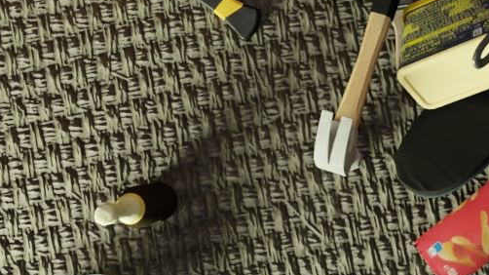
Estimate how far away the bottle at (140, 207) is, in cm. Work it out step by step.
Opposite edges: (93, 218), (177, 197)
Actual span ~ 9.2 cm
Apparent span = sqrt((177 - 93)**2 + (218 - 197)**2) = 87 px
Focal length ~ 890 px
Depth = focal length * actual span / apparent span = 890 * 9.2 / 87 = 94.1 cm
